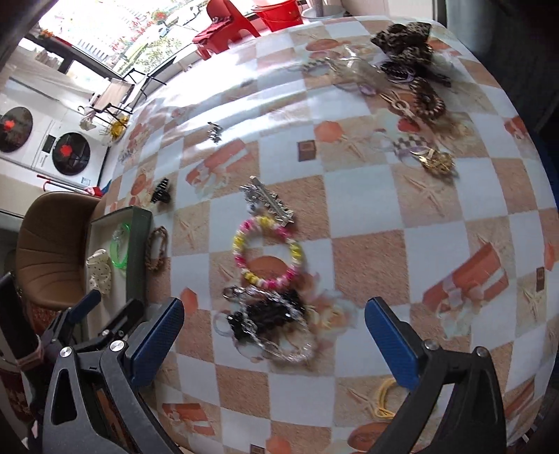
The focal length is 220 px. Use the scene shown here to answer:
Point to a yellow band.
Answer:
[381,402]

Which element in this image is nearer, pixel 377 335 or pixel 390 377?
pixel 377 335

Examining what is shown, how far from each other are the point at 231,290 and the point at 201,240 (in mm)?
71

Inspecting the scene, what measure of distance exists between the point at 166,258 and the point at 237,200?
0.128 m

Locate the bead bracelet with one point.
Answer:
(266,249)

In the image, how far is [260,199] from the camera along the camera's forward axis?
0.219m

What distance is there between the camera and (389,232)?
0.167 metres

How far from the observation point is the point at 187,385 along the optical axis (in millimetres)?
217

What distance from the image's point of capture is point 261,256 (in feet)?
0.684

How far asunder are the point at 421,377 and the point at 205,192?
266 mm

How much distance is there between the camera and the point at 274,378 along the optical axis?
18.0cm

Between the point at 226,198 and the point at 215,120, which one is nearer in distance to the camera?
the point at 226,198

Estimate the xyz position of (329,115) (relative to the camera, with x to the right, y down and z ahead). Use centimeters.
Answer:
(6.2, -13.9, 20.7)

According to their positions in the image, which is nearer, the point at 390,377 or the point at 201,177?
the point at 390,377

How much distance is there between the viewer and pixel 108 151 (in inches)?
71.02

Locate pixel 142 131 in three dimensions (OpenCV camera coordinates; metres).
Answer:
(-0.290, -0.236, 0.367)

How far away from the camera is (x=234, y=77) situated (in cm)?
28.0

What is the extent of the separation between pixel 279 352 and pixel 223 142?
257 millimetres

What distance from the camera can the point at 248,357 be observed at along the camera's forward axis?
0.637ft
